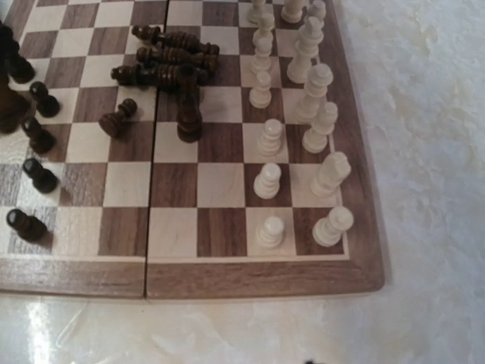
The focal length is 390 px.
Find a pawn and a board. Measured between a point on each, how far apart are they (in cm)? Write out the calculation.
Pawn: at (327, 231), depth ≈ 22.1 cm
Board: at (152, 216), depth ≈ 23.0 cm
Offset in the image plane ≈ 10.4 cm
Depth offset = 23.0 - 22.1 = 0.9 cm
Straight-line distance = sqrt(offset in the image plane^2 + depth offset^2) = sqrt(10.4^2 + 0.9^2) = 10.4 cm
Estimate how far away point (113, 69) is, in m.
0.26
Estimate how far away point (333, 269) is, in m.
0.23
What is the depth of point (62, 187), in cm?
23.4
